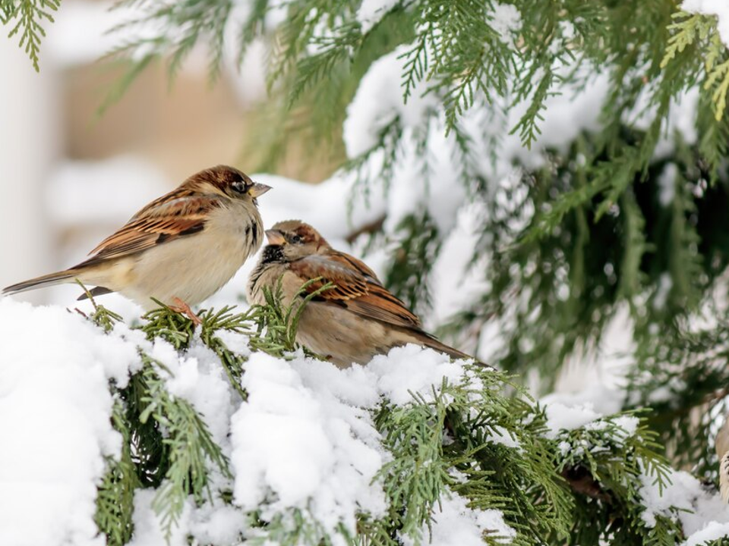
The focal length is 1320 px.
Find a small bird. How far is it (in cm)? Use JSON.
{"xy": [336, 306], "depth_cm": 67.3}
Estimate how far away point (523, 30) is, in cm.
54.6
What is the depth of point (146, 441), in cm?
46.1
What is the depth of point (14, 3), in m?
0.51
